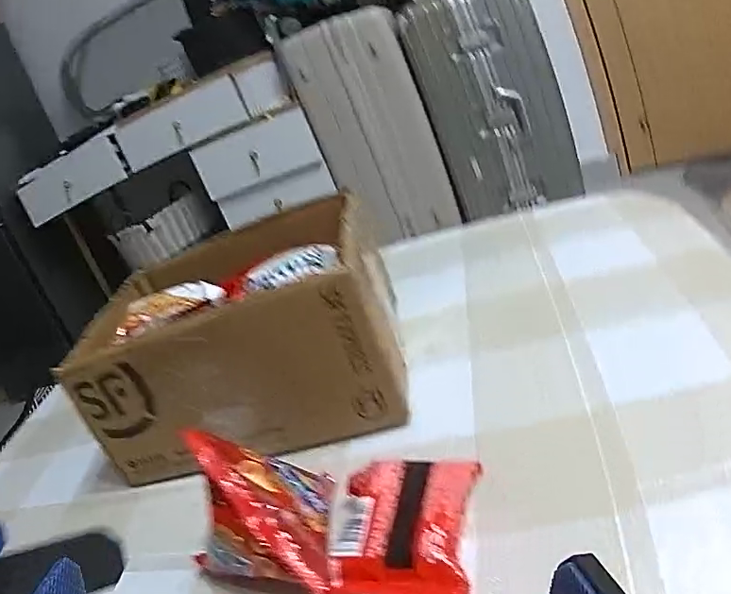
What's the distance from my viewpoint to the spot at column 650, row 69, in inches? 75.2in.
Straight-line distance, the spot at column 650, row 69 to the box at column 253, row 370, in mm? 2164mm.
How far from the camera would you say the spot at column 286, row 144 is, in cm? 179.3cm.
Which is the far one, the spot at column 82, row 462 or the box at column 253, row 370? The spot at column 82, row 462.
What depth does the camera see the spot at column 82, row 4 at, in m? 2.041m.
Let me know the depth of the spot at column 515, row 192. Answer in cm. 170.1cm.
